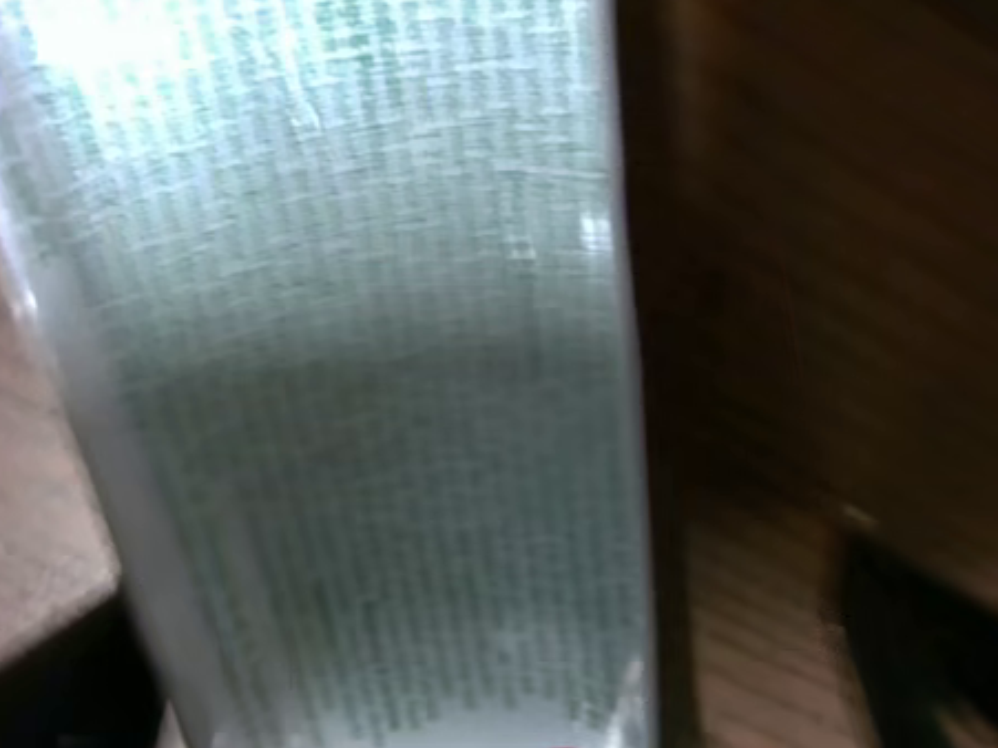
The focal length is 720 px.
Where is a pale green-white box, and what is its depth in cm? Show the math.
Location: (344, 352)
Edge pixels: (44, 365), (632, 330)
Size in pixels = sqrt((632 - 44)^2 + (365 - 330)^2) = 589 px
Physical size ≈ 6.9 cm
Depth = focal length * physical size / size in pixels = 720 * 6.9 / 589 = 8.4 cm
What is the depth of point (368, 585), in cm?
9.0
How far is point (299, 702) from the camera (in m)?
0.093
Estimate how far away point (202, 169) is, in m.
0.072
